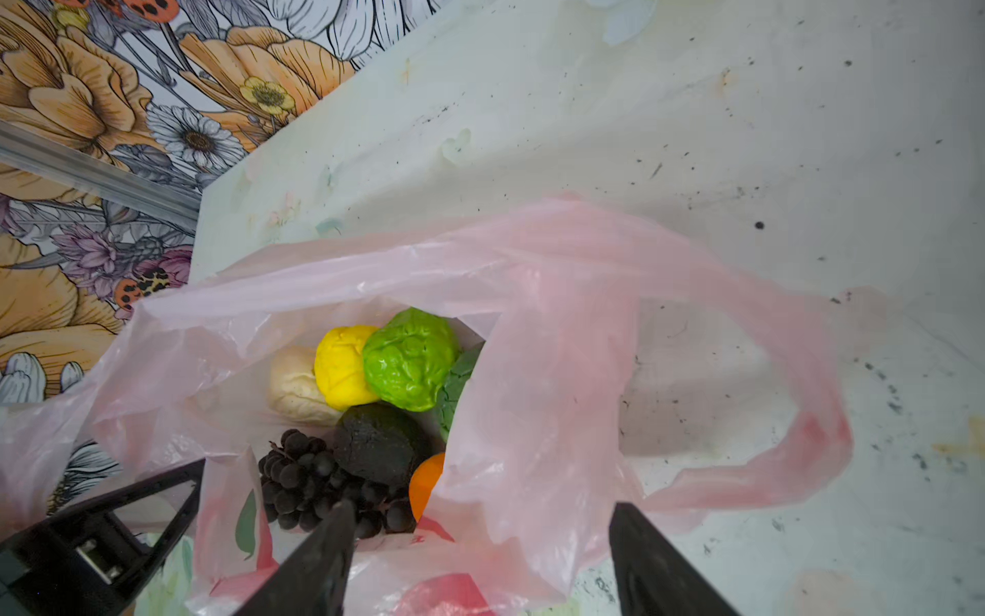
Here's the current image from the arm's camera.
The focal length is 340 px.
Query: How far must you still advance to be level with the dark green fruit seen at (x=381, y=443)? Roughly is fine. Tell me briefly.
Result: 133 mm or so.
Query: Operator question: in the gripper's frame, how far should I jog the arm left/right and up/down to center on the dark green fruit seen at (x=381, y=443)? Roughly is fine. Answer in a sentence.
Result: The sideways and vertical offset from the gripper's axis to the dark green fruit seen at (x=381, y=443) is 73 mm left and 102 mm down.
